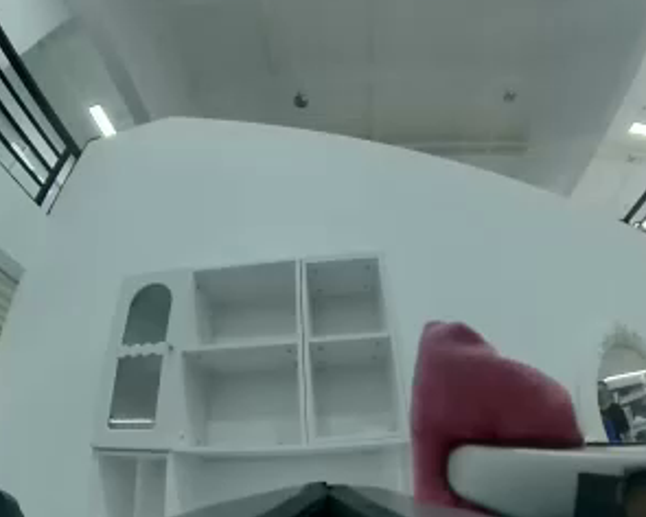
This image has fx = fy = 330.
Pixel (x=522, y=154) has a depth from the camera of 4.60 m.
Along the camera's viewing axis, pixel (x=432, y=134) is 4.51 m out.
Compared with pixel (x=495, y=277), pixel (x=125, y=53) is farther from the lens by 1.85 m.
Pixel (x=64, y=345) and pixel (x=441, y=123) differ in depth, and the closer of them is pixel (x=64, y=345).
Looking through the camera, pixel (x=305, y=106) is about 4.29 m away.
Taking depth into account, pixel (x=522, y=154) and pixel (x=495, y=277) are 4.33 m apart.
